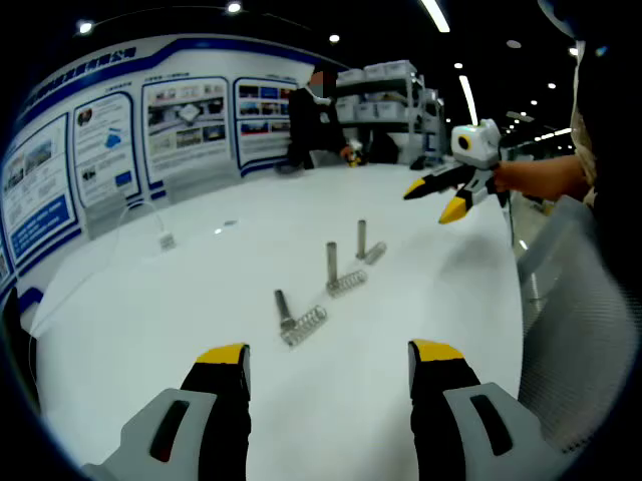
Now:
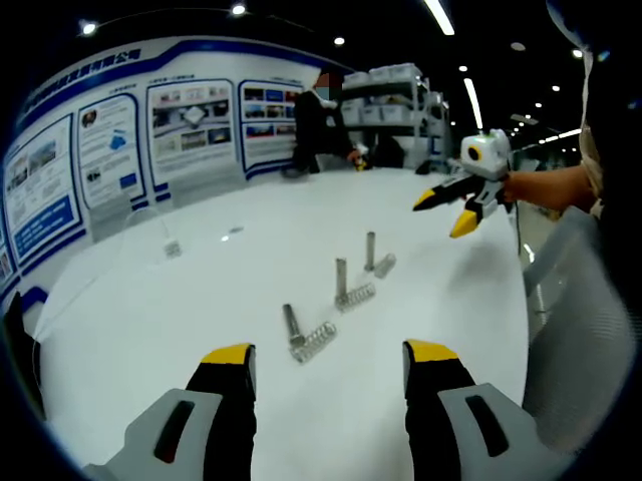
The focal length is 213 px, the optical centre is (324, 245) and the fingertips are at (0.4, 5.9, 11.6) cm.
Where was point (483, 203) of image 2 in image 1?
[472, 191]
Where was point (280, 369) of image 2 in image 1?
[271, 354]
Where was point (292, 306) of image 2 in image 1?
[284, 291]
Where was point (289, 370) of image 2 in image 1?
[280, 354]
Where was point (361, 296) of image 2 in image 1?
[352, 281]
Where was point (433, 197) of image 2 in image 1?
[424, 186]
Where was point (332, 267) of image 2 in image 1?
[323, 252]
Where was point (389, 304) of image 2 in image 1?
[381, 290]
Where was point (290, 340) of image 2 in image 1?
[281, 324]
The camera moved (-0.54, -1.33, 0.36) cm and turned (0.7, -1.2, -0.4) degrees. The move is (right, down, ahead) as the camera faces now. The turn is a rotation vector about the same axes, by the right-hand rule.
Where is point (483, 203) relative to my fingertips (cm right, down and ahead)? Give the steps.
Same point in image 1: (472, 191)
Lens distortion: too large to triangulate
Depth: about 21.9 cm
Right of the camera: about 20.7 cm
Down from the camera: about -5.5 cm
From the fingertips = (right, down, depth) - fingertips = (20.7, -5.5, 21.9) - (0.4, 5.9, 11.6) = (20.3, -11.4, 10.3) cm
Between the fingers? no
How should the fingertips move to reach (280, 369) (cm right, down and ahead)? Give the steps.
Same point in image 1: (271, 354)
Lens distortion: too large to triangulate
Depth: about 17.0 cm
Right of the camera: about -4.1 cm
Down from the camera: about 11.4 cm
From the fingertips = (right, down, depth) - fingertips = (-4.1, 11.4, 17.0) - (0.4, 5.9, 11.6) = (-4.5, 5.5, 5.4) cm
Between the fingers? no
